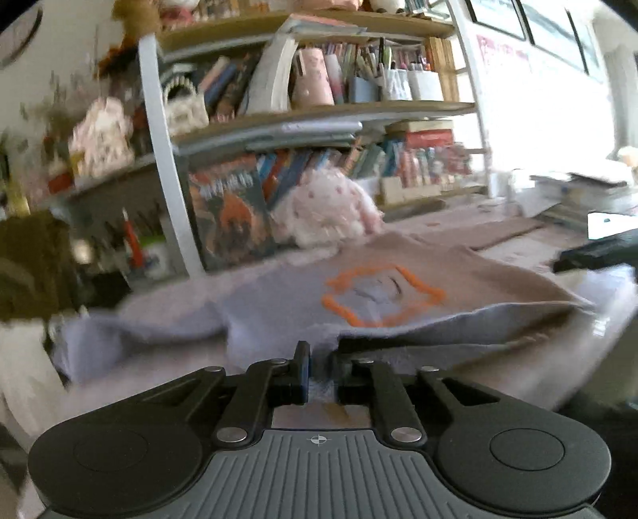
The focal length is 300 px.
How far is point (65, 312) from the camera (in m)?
0.420
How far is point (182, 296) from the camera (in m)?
0.548
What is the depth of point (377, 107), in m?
0.707
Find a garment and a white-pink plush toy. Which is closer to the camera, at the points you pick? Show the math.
Garment: pixel (422, 292), depth ~ 37.2 cm
White-pink plush toy: pixel (329, 208), depth ~ 64.9 cm
Comparison: 37.2 < 64.9
Closer: garment
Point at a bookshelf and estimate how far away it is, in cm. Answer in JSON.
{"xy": [204, 38], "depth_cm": 56.5}
